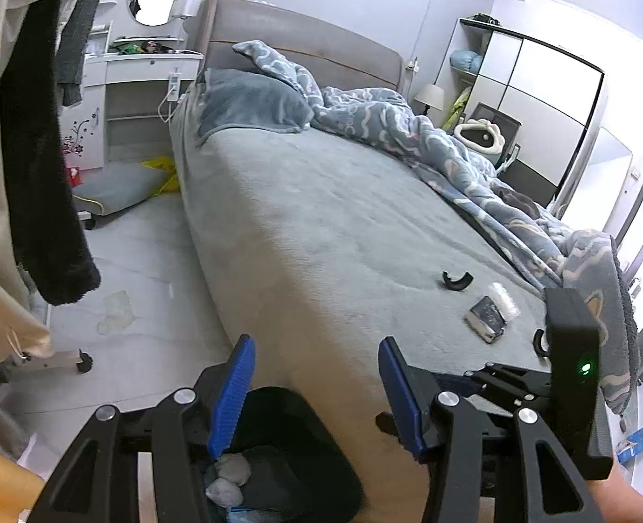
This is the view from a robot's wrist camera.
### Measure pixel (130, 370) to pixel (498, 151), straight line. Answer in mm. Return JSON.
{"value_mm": 2358}

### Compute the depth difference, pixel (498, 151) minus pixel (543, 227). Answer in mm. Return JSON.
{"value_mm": 1065}

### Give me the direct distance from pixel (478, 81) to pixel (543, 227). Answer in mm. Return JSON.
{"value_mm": 2155}

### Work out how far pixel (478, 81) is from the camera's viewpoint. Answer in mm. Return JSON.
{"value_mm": 1931}

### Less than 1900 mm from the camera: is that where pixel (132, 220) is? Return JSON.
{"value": true}

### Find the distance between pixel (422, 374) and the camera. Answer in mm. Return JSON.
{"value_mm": 88}

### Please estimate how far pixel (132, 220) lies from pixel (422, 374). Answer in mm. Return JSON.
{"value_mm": 1229}

